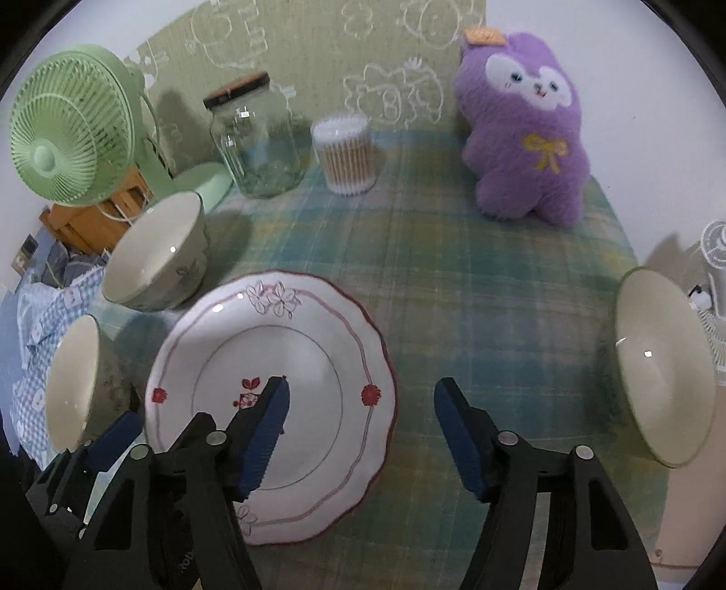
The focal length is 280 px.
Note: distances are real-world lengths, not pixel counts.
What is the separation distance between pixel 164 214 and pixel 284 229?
5.15 inches

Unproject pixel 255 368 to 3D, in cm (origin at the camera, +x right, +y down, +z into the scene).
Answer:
(-7.4, 4.0, 18.3)

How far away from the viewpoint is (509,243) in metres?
0.214

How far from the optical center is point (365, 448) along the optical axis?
0.128 meters

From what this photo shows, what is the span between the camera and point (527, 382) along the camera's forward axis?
15.7 cm

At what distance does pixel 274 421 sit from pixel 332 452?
6.7cm

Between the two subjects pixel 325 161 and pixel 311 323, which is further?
pixel 325 161

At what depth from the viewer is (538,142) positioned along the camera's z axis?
16.8 cm

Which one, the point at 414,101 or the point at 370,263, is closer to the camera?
the point at 370,263

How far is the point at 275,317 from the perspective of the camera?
192 mm

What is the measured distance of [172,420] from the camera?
15.4cm

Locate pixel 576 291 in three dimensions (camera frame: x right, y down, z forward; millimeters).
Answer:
(179, -16, 182)

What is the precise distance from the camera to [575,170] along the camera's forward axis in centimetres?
17.2

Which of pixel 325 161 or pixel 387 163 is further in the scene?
pixel 387 163

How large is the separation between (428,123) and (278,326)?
0.313 meters

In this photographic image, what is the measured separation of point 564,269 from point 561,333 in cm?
6.4

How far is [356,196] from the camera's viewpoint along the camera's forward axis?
27.0cm

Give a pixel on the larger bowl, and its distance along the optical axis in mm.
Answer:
(154, 254), 227 mm
